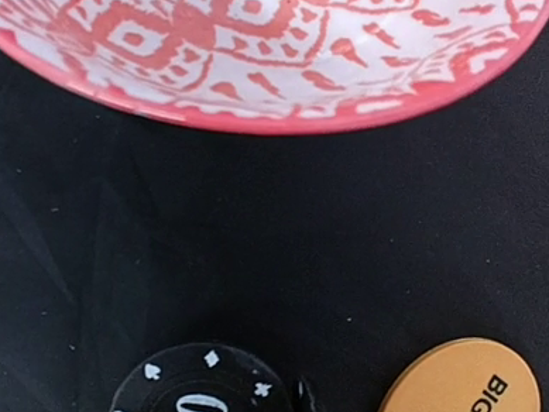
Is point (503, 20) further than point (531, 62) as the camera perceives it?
No

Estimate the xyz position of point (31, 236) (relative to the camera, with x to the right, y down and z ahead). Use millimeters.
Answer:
(-57, 7, 103)

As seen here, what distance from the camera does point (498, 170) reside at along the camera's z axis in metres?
0.118

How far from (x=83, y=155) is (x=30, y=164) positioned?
0.014 m

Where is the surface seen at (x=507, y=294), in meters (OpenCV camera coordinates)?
(0.061, 0.023, 0.115)

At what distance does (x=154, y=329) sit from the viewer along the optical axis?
0.104m

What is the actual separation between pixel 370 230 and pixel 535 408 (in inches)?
2.70

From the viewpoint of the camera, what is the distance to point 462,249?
0.115m

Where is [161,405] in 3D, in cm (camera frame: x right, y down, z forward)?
(-2.2, 4.1, 9.0)

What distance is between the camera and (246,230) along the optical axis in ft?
0.358

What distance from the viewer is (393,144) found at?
11.5cm

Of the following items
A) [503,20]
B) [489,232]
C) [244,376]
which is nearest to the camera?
[503,20]

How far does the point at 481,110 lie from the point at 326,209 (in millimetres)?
51

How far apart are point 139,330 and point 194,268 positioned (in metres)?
0.019

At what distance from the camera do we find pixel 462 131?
11.8cm

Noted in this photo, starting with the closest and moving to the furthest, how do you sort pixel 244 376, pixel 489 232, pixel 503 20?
1. pixel 503 20
2. pixel 244 376
3. pixel 489 232

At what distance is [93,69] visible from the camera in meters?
0.058

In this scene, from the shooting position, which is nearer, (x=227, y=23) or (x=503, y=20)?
(x=503, y=20)

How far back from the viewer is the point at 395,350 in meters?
0.110

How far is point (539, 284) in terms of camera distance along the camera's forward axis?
0.382 ft

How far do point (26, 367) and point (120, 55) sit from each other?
0.247 ft

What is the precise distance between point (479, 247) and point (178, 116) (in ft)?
0.295

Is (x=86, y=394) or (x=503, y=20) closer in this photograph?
(x=503, y=20)
